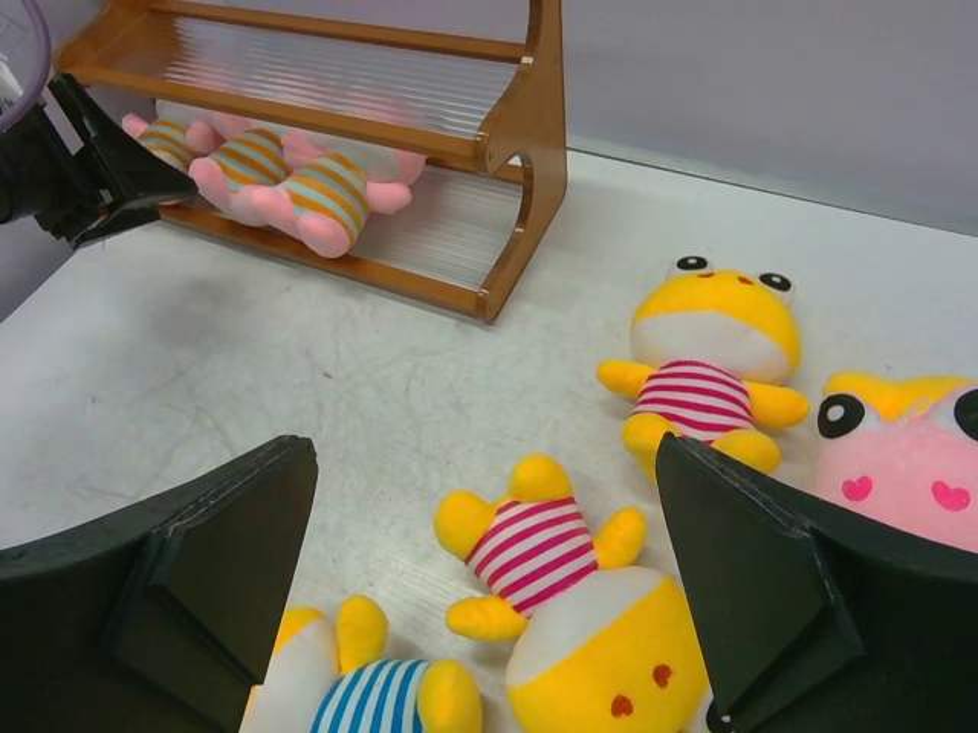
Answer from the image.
<question>From the camera's view, does the heart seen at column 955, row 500 add to the count of things on the gripper's left side?</question>
<answer>no</answer>
<question>If the pink toy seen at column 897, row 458 were pushed directly toward the centre of the photo, which way would it move in the image, right or left?</question>
<answer>left</answer>
